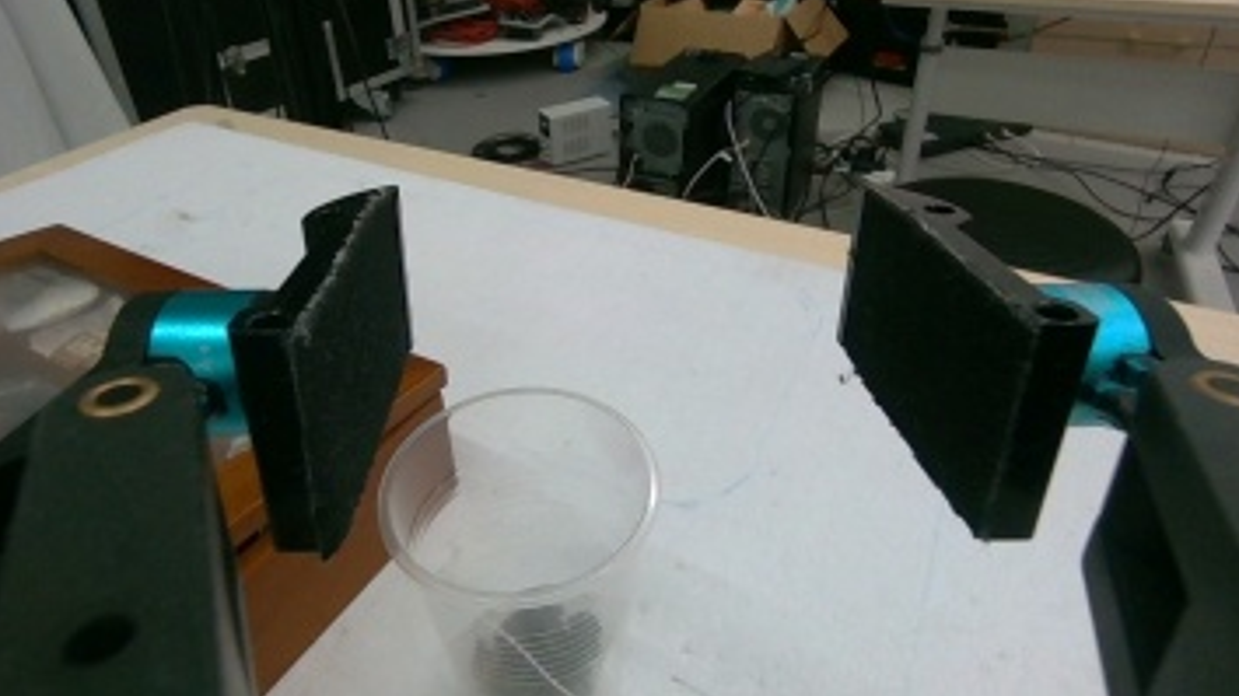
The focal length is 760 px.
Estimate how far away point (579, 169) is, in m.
2.18
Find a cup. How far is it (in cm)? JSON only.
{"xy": [519, 480], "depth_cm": 23.1}
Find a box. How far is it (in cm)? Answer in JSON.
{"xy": [698, 15], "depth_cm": 251.6}
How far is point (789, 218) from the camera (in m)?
1.87
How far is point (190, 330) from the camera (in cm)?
8.2
